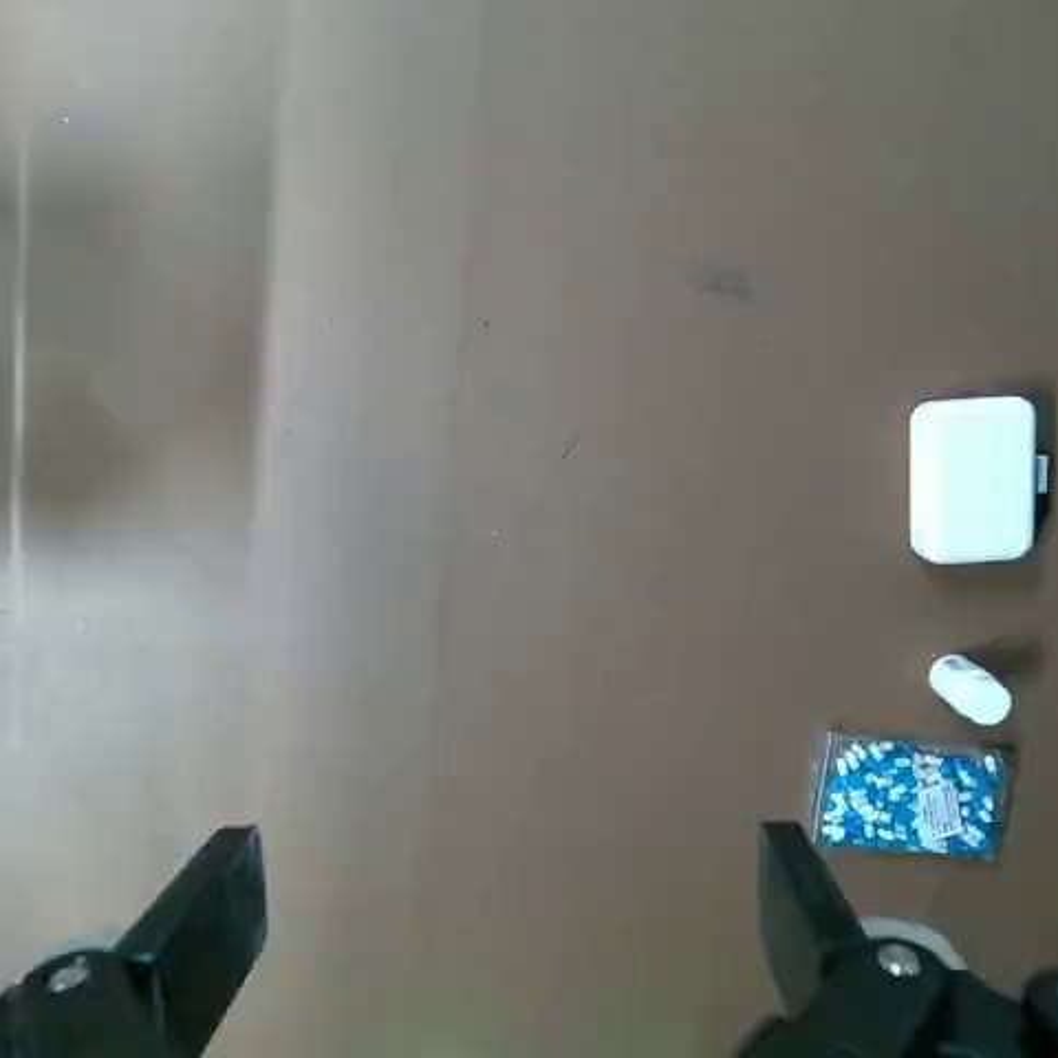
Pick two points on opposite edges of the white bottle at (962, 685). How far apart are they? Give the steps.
Real span ≈ 5.9 cm
Endpoints: (932, 665), (1008, 715)
Apparent span = √((1008 − 932)² + (715 − 665)²) = 91 px
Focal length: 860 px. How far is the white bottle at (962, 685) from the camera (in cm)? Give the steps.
Depth = focal length × real span ÷ apparent span = 860 × 5.9 ÷ 91 = 55.8 cm
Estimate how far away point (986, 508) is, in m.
0.554
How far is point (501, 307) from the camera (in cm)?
56.6
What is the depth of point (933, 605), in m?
0.600
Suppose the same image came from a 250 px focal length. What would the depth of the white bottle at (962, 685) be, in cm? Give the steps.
Depth = focal length × real span ÷ apparent span = 250 × 5.9 ÷ 91 = 16.2 cm
